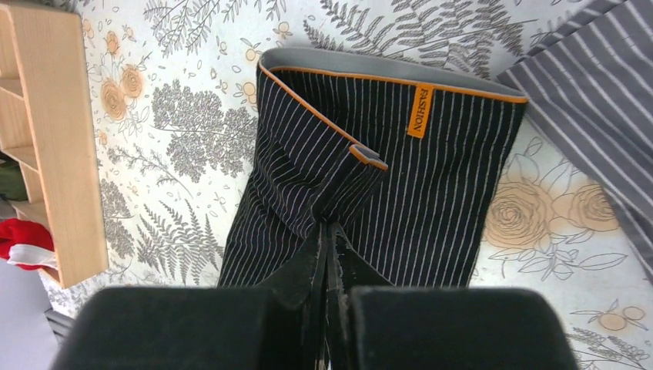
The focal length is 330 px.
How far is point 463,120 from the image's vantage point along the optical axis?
0.570 ft

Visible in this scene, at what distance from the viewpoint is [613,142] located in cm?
14.8

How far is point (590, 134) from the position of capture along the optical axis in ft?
0.498

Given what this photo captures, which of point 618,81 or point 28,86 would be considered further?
point 28,86

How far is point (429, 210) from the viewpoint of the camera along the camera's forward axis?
20.2 cm

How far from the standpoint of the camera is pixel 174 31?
10.47 inches

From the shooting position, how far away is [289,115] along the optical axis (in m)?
0.190

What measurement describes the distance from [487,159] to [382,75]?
0.243 feet

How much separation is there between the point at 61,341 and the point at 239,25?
2.384 feet

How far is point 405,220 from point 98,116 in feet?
1.116

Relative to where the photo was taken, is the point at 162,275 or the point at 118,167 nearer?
the point at 118,167

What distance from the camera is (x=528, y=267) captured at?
19.3cm

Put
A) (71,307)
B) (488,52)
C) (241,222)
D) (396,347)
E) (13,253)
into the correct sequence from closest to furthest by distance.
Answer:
1. (396,347)
2. (488,52)
3. (241,222)
4. (13,253)
5. (71,307)

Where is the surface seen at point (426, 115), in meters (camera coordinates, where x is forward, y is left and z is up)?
(0.181, -0.052, 0.040)

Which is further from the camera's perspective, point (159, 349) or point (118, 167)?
point (118, 167)

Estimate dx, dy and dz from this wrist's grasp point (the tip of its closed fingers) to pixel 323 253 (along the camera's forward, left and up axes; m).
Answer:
(-0.044, 0.001, -0.002)

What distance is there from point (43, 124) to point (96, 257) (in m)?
0.184

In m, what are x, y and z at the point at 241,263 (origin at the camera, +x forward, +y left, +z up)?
(0.280, 0.074, -0.062)

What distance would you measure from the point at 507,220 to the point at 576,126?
0.201 feet

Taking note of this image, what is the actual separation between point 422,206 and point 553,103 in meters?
0.085

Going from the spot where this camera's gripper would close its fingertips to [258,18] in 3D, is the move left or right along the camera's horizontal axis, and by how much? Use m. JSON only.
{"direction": "left", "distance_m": 0.048}

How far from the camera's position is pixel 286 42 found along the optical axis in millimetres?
222

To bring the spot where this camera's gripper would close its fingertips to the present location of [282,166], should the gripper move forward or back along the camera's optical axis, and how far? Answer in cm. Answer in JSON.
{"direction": "forward", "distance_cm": 5.9}

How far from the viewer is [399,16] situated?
0.186 metres

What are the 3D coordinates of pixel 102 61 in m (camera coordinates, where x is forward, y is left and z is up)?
(0.321, 0.222, 0.124)

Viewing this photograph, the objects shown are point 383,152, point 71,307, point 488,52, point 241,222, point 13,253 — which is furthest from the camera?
point 71,307

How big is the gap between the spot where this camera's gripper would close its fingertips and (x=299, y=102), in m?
0.076
